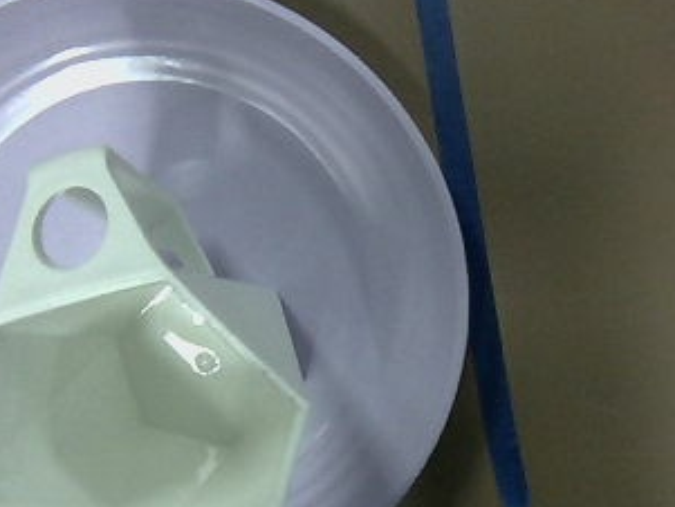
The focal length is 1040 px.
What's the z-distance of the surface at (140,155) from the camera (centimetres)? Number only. 33.5
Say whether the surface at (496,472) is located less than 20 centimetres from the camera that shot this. No
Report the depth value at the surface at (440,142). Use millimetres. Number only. 333
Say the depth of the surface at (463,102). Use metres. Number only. 0.331
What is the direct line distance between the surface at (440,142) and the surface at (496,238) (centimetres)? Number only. 3.6
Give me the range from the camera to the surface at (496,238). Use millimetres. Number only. 336
